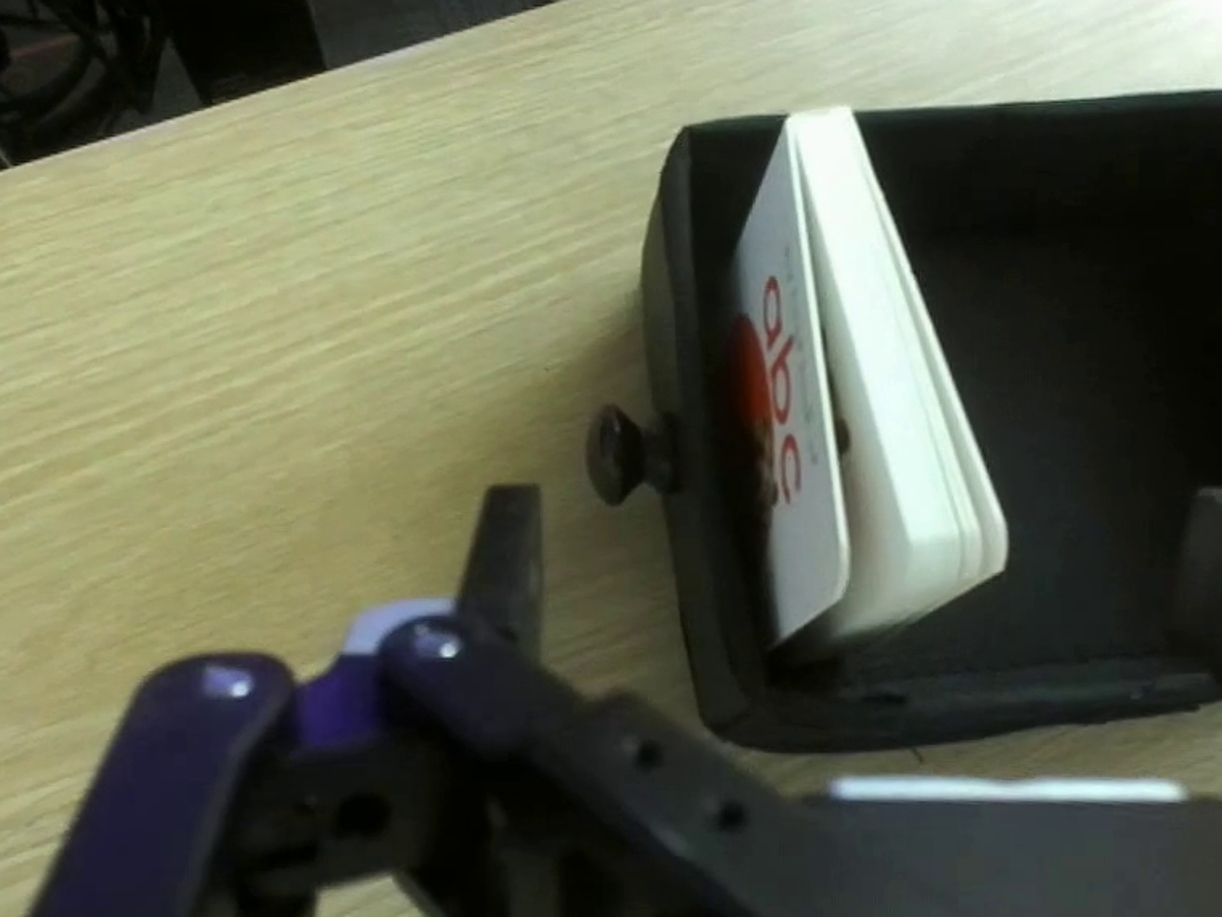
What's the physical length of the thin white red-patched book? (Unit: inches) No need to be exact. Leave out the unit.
4

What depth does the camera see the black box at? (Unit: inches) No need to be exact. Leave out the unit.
13

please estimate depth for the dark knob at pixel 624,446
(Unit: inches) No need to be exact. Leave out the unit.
10

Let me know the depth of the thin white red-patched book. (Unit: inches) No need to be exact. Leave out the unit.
8

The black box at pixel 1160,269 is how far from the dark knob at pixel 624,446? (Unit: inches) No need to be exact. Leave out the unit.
7

